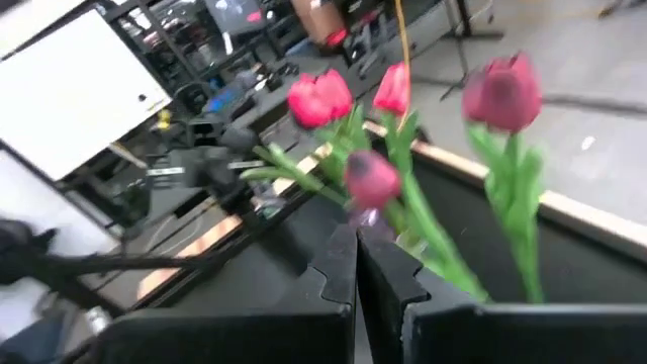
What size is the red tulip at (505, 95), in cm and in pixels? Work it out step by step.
True span: about 4.6 cm
Edge pixels: (462, 104), (539, 89)
Span in the image = sqrt((539 - 462)^2 + (104 - 89)^2) = 78 px
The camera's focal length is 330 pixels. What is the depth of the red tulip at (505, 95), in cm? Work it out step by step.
Depth = focal length * true span / span in the image = 330 * 4.6 / 78 = 19.5 cm
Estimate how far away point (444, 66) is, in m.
2.955
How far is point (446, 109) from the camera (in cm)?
241.5
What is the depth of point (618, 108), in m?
1.684
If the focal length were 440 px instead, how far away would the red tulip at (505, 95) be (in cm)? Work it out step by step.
Depth = focal length * true span / span in the image = 440 * 4.6 / 78 = 25.9 cm
